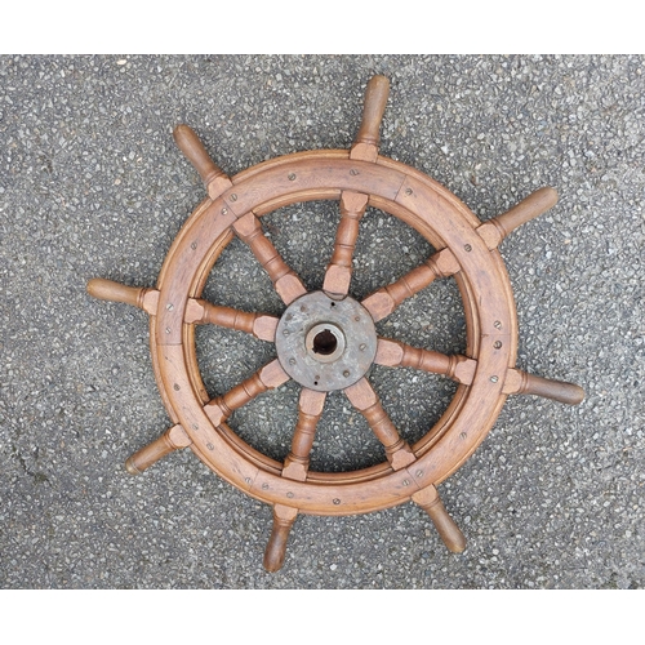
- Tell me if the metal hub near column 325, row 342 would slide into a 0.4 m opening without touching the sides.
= Yes.
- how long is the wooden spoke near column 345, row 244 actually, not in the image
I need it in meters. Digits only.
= 0.17
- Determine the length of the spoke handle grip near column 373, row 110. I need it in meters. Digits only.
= 0.11
